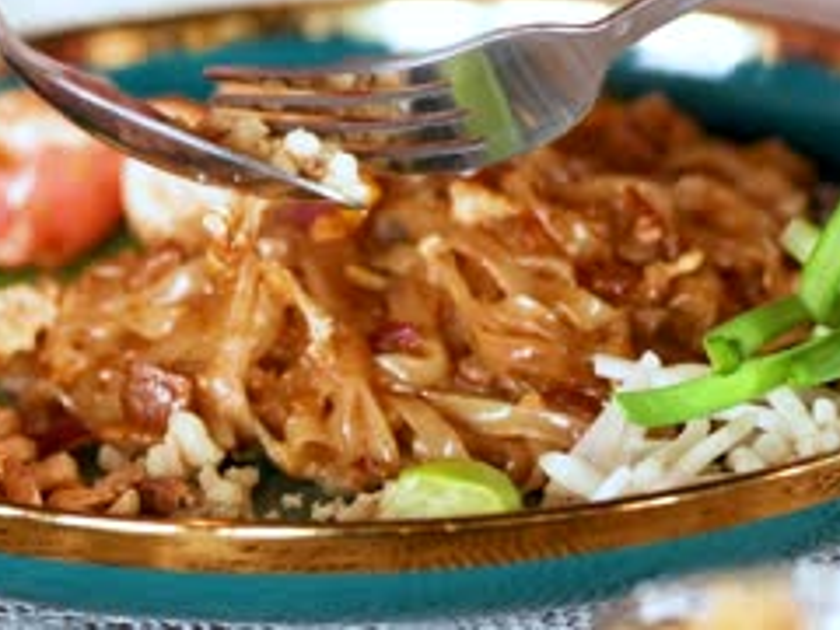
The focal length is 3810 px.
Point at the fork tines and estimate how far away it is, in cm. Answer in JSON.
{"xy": [358, 113], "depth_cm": 64.2}
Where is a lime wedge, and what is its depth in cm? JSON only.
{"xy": [449, 491], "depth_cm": 58.6}
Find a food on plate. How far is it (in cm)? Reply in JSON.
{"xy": [355, 323], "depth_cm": 63.9}
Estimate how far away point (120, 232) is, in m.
0.73
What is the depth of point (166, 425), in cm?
62.7
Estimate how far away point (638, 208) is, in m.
0.66
